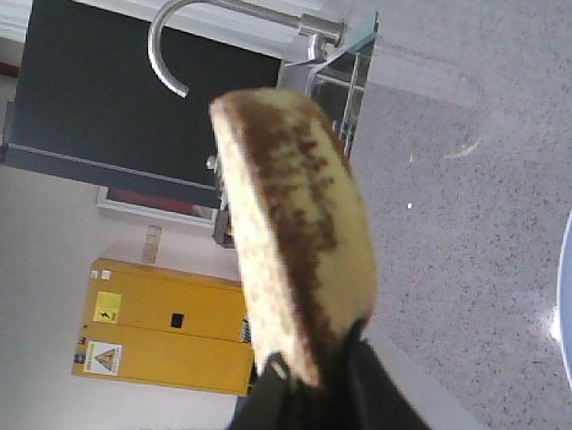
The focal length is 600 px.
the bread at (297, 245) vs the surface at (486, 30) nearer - The bread at (297, 245).
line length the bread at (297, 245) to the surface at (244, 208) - 0.6 inches.
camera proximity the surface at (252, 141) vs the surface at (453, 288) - The surface at (252, 141).
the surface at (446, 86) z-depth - 25.9 inches.
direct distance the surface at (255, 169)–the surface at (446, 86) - 23.6 inches.
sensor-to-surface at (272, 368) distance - 4.1 inches.
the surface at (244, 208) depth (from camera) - 4.3 inches.
